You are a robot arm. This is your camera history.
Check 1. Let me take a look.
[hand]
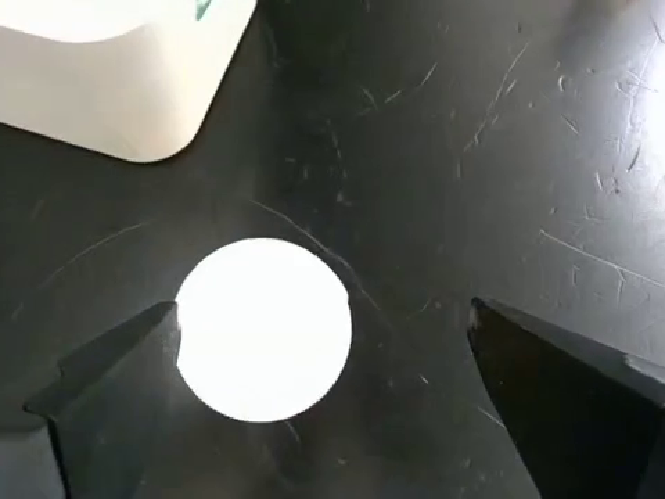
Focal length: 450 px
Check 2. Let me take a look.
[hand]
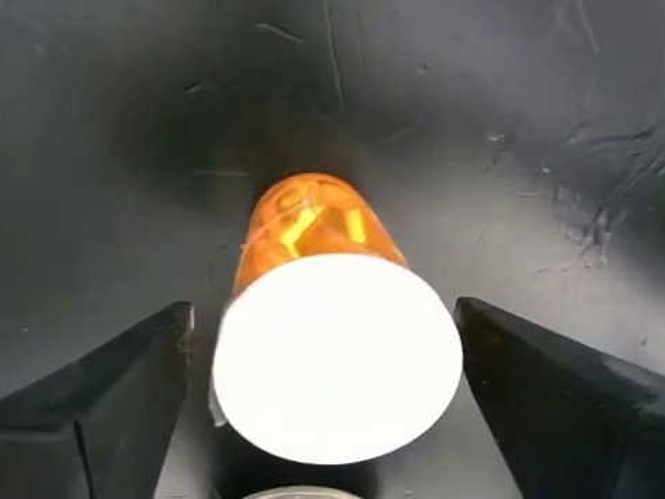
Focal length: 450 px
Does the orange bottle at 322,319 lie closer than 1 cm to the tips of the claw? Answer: Nope.
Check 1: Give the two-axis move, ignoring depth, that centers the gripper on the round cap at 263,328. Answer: 1.7 cm left and 0.4 cm down.
